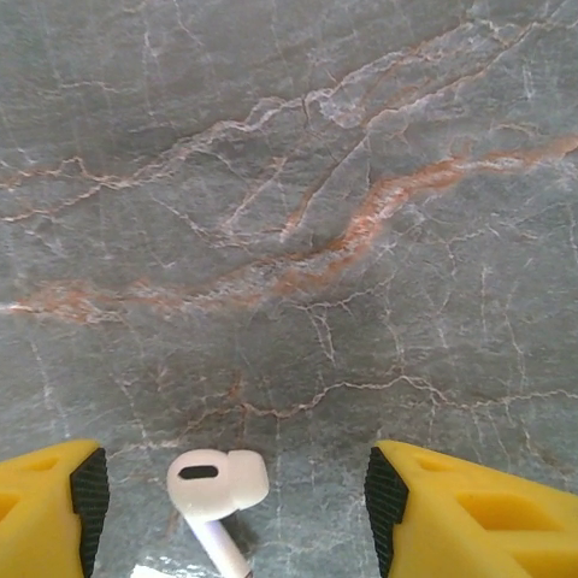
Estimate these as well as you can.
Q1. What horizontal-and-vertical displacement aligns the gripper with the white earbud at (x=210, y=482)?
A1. Go 6 millimetres to the left and 11 millimetres down.

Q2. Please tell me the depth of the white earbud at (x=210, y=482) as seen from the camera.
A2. The camera is 102 millimetres from the white earbud at (x=210, y=482).

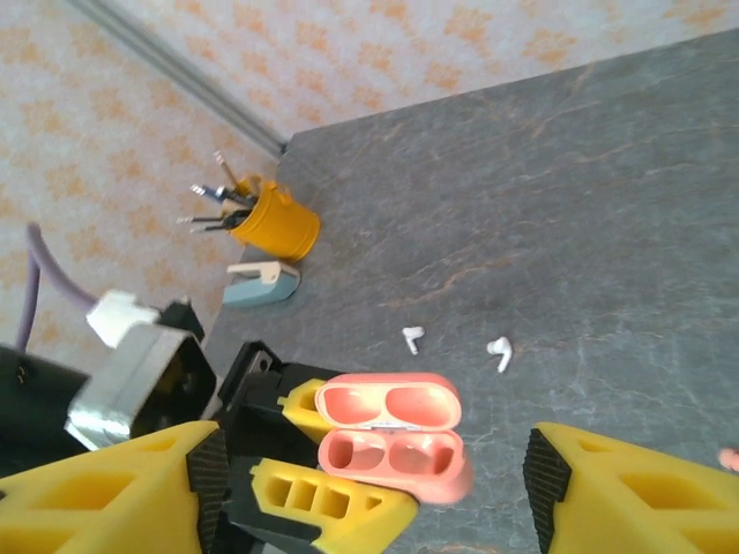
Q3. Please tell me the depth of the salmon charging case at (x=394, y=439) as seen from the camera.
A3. The camera is 177 millimetres from the salmon charging case at (x=394, y=439).

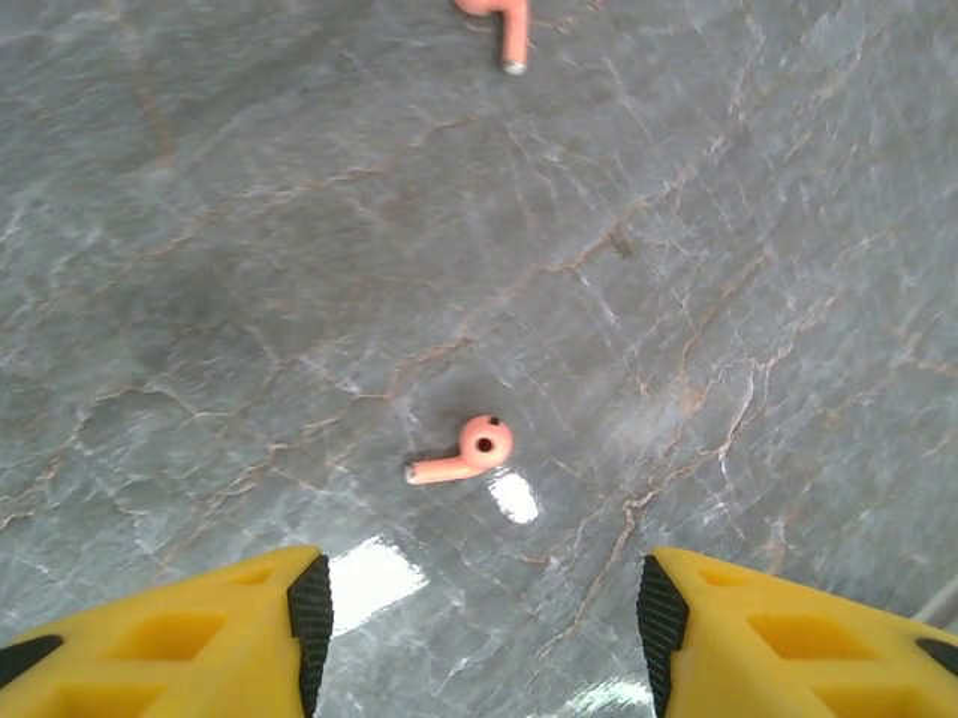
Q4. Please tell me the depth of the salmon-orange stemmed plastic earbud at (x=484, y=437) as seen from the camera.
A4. The camera is 168 millimetres from the salmon-orange stemmed plastic earbud at (x=484, y=437).

